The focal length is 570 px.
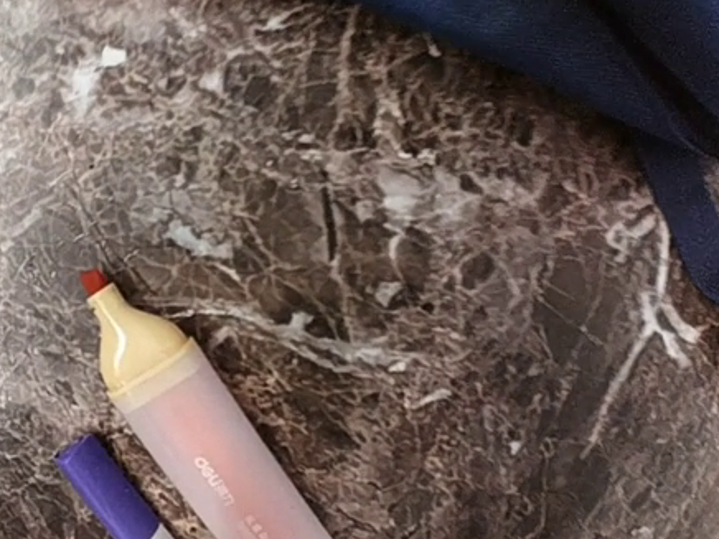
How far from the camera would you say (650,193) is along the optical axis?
0.513 feet

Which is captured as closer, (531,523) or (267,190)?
(267,190)

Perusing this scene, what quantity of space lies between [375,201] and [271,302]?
0.035 metres

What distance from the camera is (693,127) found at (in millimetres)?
111

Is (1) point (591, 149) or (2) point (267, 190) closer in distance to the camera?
(2) point (267, 190)

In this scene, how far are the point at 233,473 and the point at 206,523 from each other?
17 mm

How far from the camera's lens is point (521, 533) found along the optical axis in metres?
0.156

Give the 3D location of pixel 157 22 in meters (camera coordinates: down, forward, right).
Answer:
(-0.059, 0.119, -0.046)

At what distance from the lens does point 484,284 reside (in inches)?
5.69

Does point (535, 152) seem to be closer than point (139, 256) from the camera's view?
No

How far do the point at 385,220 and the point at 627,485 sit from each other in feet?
0.398

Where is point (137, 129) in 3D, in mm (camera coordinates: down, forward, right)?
(-33, 120, -50)

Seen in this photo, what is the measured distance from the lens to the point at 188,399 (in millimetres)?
115

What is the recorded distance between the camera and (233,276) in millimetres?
129

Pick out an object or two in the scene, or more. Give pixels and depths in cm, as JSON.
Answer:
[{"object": "pen", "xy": [108, 500], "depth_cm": 11.5}, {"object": "highlighter", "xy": [215, 465], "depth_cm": 11.7}]

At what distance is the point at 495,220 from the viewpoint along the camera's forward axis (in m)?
0.144

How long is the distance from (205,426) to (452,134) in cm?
9.2

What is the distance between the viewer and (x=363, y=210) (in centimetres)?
13.5
